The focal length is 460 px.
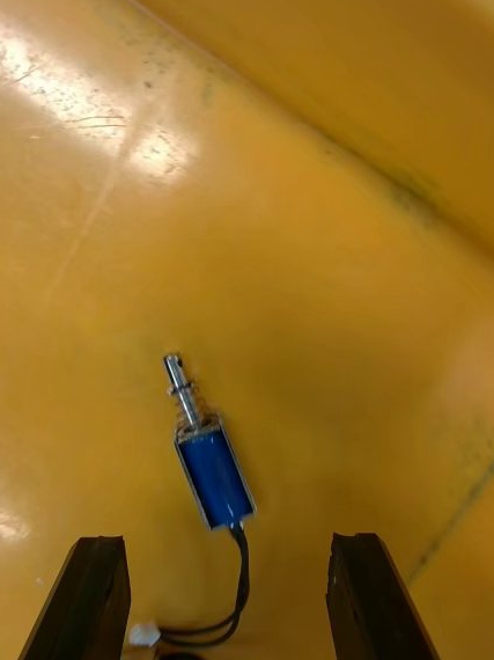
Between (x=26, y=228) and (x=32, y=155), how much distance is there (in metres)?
0.020

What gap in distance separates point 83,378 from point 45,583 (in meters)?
0.070

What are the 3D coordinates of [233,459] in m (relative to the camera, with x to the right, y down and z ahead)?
(-0.004, 0.038, 0.133)

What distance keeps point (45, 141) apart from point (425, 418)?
0.463 ft

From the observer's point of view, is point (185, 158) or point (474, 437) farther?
point (474, 437)

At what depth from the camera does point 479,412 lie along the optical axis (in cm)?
15.2

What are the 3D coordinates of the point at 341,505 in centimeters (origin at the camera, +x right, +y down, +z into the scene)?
(3.2, 5.9, 15.2)

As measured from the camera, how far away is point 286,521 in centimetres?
15.0

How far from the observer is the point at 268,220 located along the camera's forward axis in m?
0.133

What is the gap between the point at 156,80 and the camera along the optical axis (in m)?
0.122

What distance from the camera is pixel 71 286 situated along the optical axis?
0.128 metres

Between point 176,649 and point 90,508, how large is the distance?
0.197ft

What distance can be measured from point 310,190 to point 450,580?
144 mm

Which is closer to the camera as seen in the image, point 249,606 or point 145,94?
point 145,94

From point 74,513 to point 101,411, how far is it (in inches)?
1.37

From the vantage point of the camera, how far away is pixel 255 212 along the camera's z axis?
0.432ft

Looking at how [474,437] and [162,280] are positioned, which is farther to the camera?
[474,437]

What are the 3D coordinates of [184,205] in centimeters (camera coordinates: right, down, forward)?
(-1.8, -3.5, 12.9)

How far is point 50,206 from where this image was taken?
4.89 inches

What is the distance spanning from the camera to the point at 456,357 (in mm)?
147

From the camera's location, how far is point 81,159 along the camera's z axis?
0.123 metres
